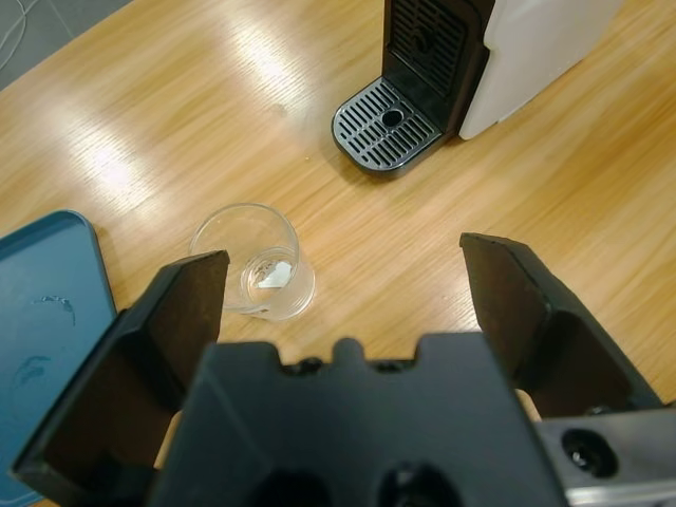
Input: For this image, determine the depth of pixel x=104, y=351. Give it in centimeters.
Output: about 6.7 cm
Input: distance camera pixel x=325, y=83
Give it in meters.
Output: about 0.325 m
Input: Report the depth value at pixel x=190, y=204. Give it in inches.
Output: about 11.8 in
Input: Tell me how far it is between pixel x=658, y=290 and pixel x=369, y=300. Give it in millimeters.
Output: about 238 mm
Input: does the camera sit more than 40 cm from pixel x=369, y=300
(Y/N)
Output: N
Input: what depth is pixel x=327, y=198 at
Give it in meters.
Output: about 0.293 m
